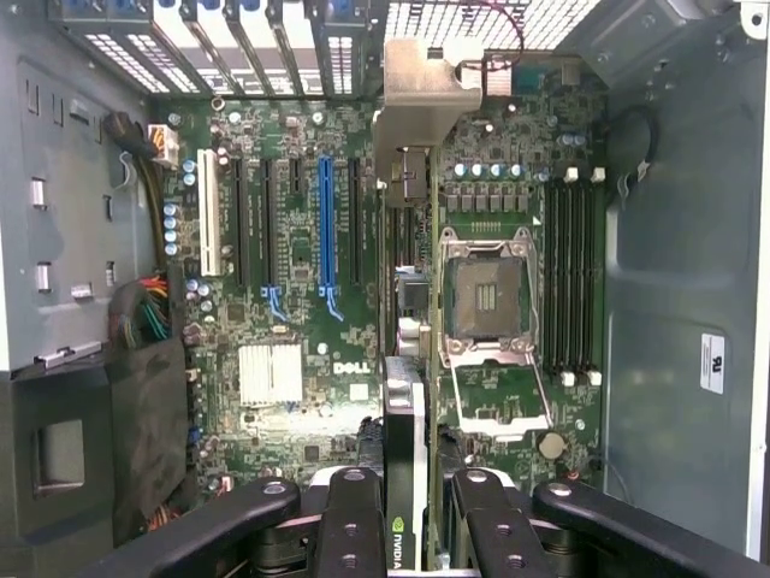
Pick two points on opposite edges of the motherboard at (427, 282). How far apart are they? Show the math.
Actual size ≈ 30.3 cm
Edge pixels: (186, 291), (601, 277)
Size in the image = √((601 − 186)² + (291 − 277)²) = 415 px
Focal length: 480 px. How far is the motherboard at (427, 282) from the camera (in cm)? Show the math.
Distance = focal length × actual size ÷ size in the image = 480 × 30.3 ÷ 415 = 35.0 cm
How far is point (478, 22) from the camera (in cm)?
26.9
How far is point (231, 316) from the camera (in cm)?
34.1
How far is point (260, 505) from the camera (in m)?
0.091
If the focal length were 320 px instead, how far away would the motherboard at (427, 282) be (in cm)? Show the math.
Distance = focal length × actual size ÷ size in the image = 320 × 30.3 ÷ 415 = 23.4 cm
